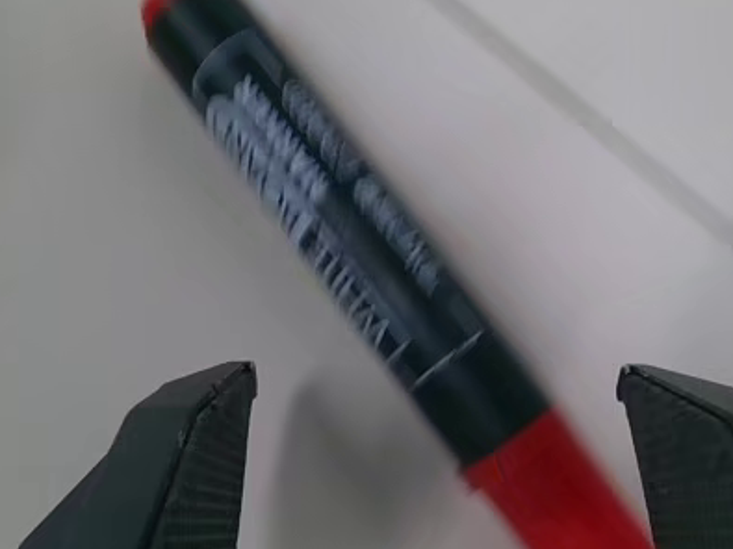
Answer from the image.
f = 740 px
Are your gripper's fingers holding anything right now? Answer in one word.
No
how far the marker at [394, 288] from the surface at [587, 451]
About 0.039 m apart.
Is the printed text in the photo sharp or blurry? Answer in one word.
Blurry
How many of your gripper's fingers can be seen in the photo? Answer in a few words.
Two fingers
